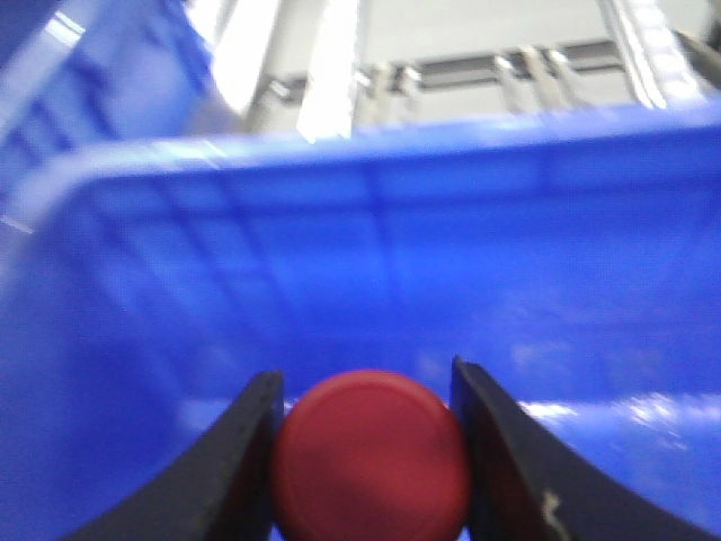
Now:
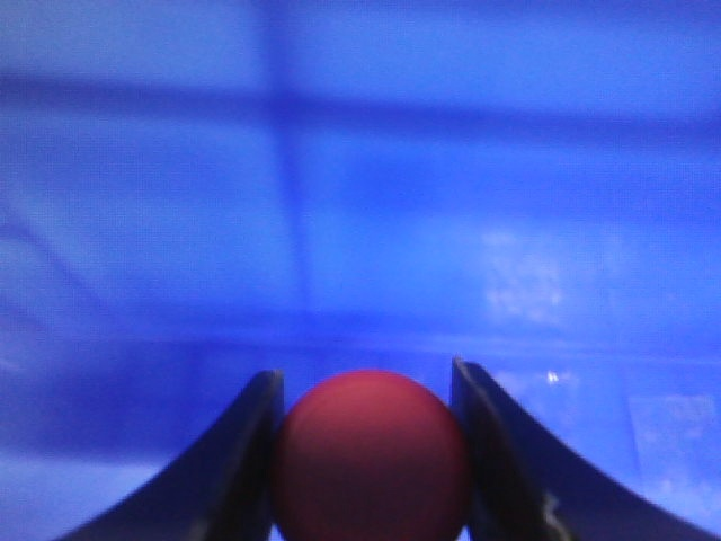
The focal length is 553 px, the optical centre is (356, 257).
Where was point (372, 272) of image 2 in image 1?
[428, 281]
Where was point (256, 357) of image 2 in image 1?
[372, 346]
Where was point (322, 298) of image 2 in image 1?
[405, 302]
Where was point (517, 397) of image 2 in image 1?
[530, 358]
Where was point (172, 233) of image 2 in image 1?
[330, 268]
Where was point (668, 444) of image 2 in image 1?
[629, 379]
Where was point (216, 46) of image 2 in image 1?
[353, 188]
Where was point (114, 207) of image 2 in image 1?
[307, 257]
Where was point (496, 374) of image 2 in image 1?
[515, 346]
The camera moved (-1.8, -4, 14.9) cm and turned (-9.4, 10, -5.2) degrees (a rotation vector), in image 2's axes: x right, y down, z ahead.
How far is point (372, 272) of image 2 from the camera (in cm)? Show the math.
Same point in image 1: (428, 281)
Lens distortion: small
With the camera's turn undone = (428, 281) rotated by (9.4, -10, 5.2) degrees = (333, 192)
Parallax in y = 192 − 272 = -80 px
Pixels from centre = 192 − 257 = -65 px
Depth = (focal length × move down − pixels from centre × move ahead) ÷ parallax = (553 × (-4) − (-65) × 14.9) ÷ (-80) = (-2212 − (-968.5)) ÷ (-80) = -1243.5 ÷ (-80) = 15.5 cm
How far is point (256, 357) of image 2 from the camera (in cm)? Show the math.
Same point in image 1: (372, 346)
Lens distortion: small
With the camera's turn undone = (372, 346) rotated by (9.4, -10, 5.2) degrees = (271, 252)
Parallax in y = 252 − 357 = -105 px
Pixels from centre = 252 − 257 = -5 px
Depth = (focal length × move down − pixels from centre × move ahead) ÷ parallax = (553 × (-4) − (-5) × 14.9) ÷ (-105) = (-2212 − (-74.5)) ÷ (-105) = -2137.5 ÷ (-105) = 20.4 cm
